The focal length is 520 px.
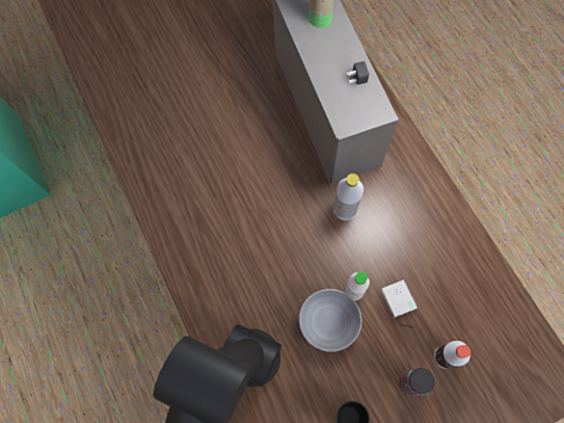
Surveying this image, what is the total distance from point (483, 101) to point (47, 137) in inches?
74.51

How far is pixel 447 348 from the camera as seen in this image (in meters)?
1.221

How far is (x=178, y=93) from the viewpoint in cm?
161.7

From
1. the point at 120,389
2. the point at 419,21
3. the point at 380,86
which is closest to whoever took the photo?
the point at 380,86

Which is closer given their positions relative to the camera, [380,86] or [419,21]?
[380,86]

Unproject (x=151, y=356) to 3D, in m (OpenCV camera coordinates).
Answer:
(-0.489, 0.547, 1.939)

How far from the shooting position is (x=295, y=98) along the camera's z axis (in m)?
1.581

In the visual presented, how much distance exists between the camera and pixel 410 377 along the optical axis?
1.196m

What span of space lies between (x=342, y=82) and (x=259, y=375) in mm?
734

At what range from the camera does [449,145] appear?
2215 mm

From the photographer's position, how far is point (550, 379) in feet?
4.266

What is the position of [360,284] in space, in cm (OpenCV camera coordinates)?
(18.7, 17.6, 124.7)

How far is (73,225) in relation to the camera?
6.987 feet

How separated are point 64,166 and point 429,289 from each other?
5.291 ft

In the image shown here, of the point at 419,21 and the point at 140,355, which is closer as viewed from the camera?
the point at 140,355

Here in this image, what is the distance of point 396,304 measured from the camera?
4.441 ft

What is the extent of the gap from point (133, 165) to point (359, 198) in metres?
0.672
